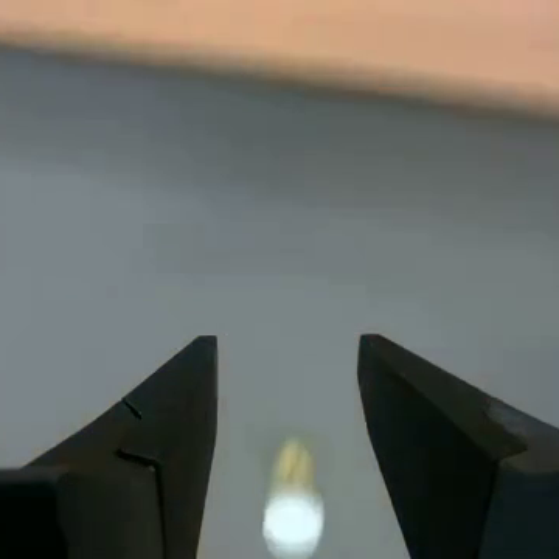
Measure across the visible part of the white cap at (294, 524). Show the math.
Actual size ~ 2.7 cm
Endpoints: (263, 524), (322, 524)
Apparent size = 322 - 263 = 59 px
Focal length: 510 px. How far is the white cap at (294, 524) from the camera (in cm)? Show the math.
Distance = focal length * actual size / apparent size = 510 * 2.7 / 59 = 23.3 cm
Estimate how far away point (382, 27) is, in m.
0.211
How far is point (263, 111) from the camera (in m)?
0.260
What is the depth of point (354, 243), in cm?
26.5
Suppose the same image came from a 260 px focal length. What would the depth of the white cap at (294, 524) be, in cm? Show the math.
Distance = focal length * actual size / apparent size = 260 * 2.7 / 59 = 11.9 cm
